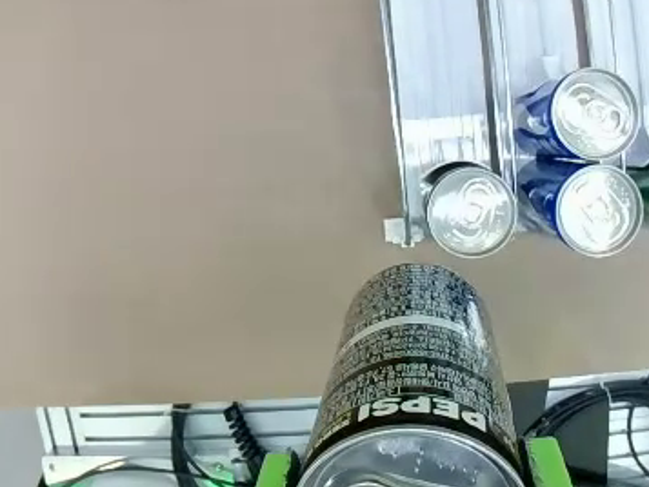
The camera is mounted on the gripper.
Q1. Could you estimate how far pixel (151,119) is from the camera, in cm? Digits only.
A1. 50.3

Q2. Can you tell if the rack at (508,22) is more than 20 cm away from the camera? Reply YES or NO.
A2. YES

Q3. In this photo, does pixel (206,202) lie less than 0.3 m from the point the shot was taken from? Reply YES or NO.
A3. NO

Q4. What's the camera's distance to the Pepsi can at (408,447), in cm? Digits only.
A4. 12.3

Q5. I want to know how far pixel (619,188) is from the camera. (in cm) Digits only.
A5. 34.0

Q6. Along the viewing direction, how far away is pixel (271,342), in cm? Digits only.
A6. 52.1

